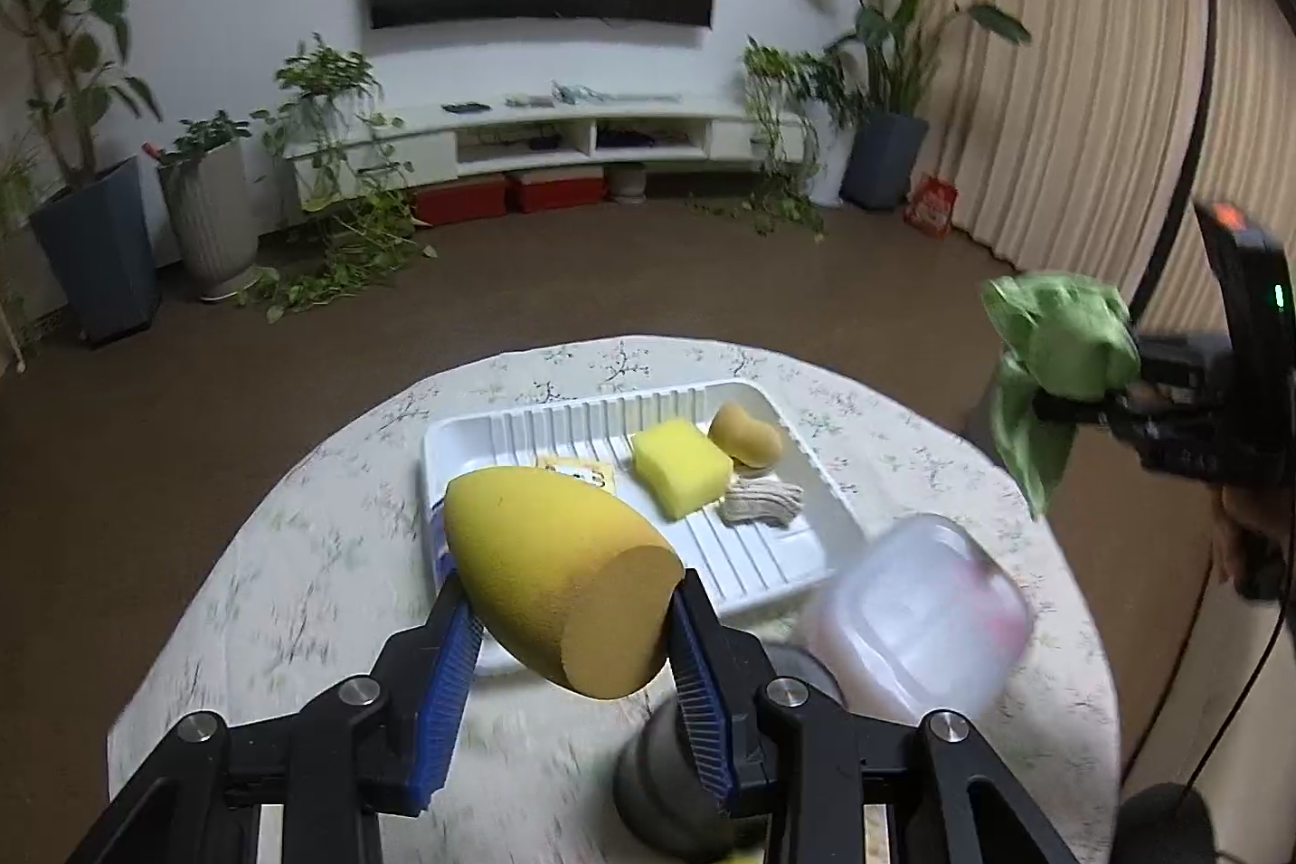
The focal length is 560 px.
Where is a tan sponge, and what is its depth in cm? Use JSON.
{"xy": [745, 433], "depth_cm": 39.3}
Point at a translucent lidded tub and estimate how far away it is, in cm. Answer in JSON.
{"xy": [917, 624], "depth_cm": 18.4}
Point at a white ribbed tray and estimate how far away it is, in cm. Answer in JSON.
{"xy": [764, 553], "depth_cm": 35.4}
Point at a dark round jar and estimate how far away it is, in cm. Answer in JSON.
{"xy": [665, 780], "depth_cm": 18.3}
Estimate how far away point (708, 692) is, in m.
0.080
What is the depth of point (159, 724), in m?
0.239
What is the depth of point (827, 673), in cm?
18.0
